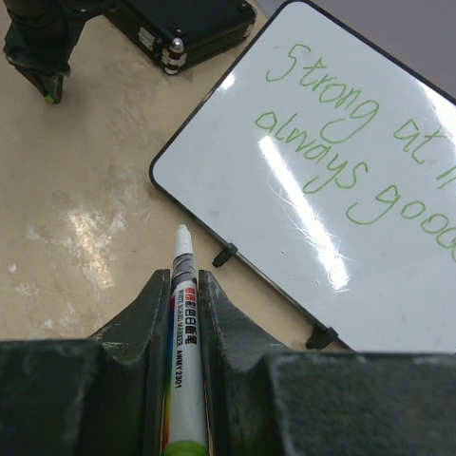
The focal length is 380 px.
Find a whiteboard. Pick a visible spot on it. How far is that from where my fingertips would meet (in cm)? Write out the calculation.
Where the fingertips would meet: pixel (185, 278), depth ≈ 14.9 cm
Whiteboard: pixel (324, 161), depth ≈ 44.6 cm
Ahead = object depth − fingertip depth = 44.6 − 14.9 = 29.7 cm
Right of the fingertips ≈ 16.3 cm
Down from the fingertips ≈ -10.5 cm
Straight-line distance = √(ahead² + right² + down²) = √(29.7² + 16.3² + (-10.5)²) = 35.5 cm
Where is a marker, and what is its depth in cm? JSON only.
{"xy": [184, 425], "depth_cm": 8.4}
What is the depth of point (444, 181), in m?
0.421
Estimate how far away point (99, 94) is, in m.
0.559
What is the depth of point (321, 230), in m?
0.443
